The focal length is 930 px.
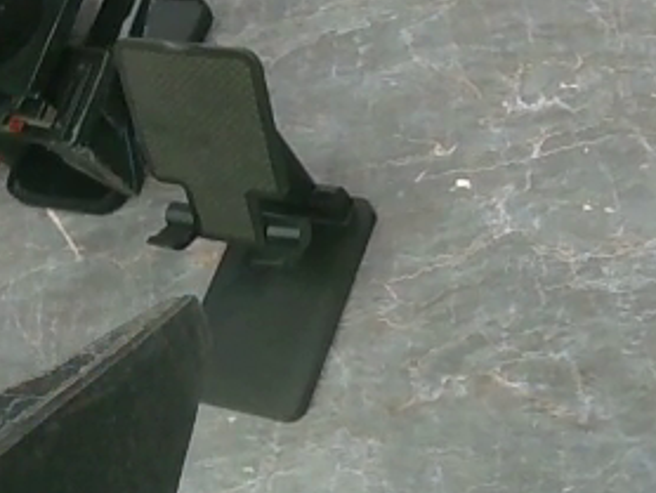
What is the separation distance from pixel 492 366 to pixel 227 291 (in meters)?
0.138

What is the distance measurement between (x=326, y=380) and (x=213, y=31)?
24.7 cm

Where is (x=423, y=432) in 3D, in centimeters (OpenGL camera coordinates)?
(4.2, -8.0, -40.2)

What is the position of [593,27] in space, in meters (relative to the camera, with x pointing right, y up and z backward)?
(0.141, 0.117, -0.473)

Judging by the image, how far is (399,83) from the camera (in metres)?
0.500

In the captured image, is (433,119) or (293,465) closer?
(293,465)

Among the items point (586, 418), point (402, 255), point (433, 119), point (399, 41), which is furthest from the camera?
point (399, 41)

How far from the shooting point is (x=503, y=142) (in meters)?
0.458

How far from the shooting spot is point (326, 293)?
0.444 metres

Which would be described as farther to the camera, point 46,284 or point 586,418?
point 46,284

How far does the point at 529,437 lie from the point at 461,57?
214mm

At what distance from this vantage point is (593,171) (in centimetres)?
43.2

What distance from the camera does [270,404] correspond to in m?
0.428

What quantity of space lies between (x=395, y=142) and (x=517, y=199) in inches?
3.04

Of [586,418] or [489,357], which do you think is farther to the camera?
[489,357]

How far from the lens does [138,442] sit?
12.9cm

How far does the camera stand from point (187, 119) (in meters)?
0.382

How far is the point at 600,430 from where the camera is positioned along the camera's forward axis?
374 mm

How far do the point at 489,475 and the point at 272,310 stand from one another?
131 millimetres

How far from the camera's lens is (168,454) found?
0.140 m

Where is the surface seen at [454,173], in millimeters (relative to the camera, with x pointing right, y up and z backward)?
(64, 37, -460)

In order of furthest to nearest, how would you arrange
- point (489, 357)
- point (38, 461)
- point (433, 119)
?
point (433, 119)
point (489, 357)
point (38, 461)

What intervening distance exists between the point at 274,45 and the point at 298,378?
21.3 centimetres
